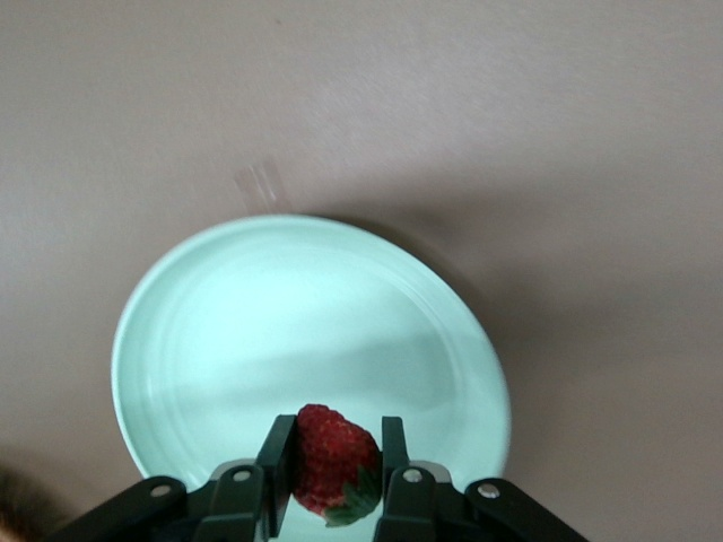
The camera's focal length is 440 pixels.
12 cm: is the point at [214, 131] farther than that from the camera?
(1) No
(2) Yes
2
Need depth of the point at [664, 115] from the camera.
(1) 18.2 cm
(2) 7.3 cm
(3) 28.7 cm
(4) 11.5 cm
1
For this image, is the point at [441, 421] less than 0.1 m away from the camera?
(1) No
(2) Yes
1
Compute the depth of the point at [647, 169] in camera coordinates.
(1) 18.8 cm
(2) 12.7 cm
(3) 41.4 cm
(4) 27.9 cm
1
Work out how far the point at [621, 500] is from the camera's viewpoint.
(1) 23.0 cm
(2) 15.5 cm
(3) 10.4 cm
1
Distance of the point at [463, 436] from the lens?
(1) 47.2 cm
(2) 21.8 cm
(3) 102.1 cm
2
